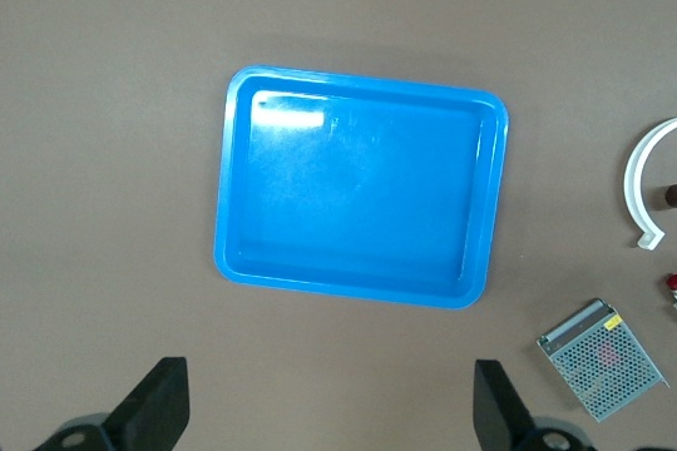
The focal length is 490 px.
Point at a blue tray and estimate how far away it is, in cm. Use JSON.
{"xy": [359, 191], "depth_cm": 61.0}
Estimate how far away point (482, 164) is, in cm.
59.4
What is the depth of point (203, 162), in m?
0.609
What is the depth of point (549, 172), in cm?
60.5
